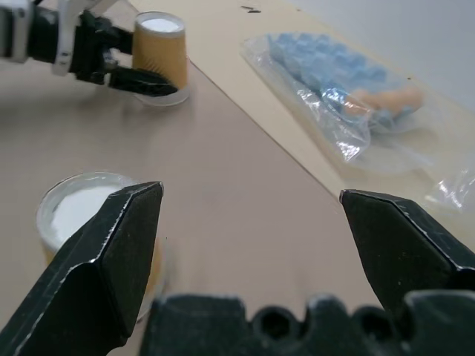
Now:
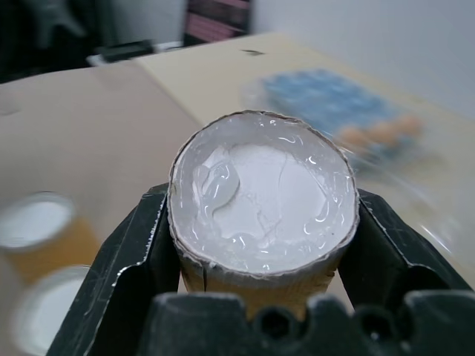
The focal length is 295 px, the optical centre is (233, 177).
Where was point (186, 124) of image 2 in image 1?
[186, 71]
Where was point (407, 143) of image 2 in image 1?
[407, 114]
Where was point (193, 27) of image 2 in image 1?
out of view
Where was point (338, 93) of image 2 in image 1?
[343, 58]
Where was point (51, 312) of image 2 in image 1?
hidden
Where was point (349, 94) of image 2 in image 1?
[354, 60]
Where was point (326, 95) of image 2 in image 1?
[331, 58]
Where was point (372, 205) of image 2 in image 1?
on the gripper
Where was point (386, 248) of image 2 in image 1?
on the gripper
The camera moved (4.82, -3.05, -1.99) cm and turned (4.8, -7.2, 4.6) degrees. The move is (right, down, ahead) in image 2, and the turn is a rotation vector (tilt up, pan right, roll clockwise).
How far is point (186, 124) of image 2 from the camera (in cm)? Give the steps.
Same point in image 1: (186, 71)
Lens distortion: small
Corrected for the turn = (186, 71) rotated by (-4.8, 7.2, -4.6) degrees = (217, 102)
Parallax in x = 217 - 186 = 31 px
Pixels from centre = 217 - 233 = -16 px
Depth = (focal length · move right - pixels from centre · move ahead) / parallax = (295 · 4.82 - (-16) · (-1.99)) / 31 = (1421.9 - 31.84) / 31 = 1390.06 / 31 = 44.8 cm
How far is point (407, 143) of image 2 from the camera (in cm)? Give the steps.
Same point in image 1: (407, 114)
Lens distortion: small
Corrected for the turn = (407, 114) rotated by (-4.8, 7.2, -4.6) degrees = (452, 119)
Parallax in x = 452 - 407 = 45 px
Pixels from centre = 452 - 233 = 219 px
Depth = (focal length · move right - pixels from centre · move ahead) / parallax = (295 · 4.82 - 219 · (-1.99)) / 45 = (1421.9 - (-435.81)) / 45 = 1857.71 / 45 = 41.3 cm
